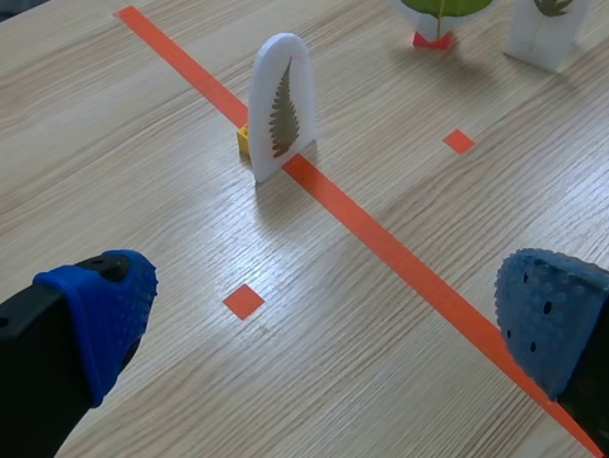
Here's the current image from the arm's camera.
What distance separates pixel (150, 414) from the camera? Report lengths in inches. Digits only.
11.4
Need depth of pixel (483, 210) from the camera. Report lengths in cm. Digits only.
37.1
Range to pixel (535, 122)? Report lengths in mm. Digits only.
417
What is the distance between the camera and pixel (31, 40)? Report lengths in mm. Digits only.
460
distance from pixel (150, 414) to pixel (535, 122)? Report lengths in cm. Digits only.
36.5
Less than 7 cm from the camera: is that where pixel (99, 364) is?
No
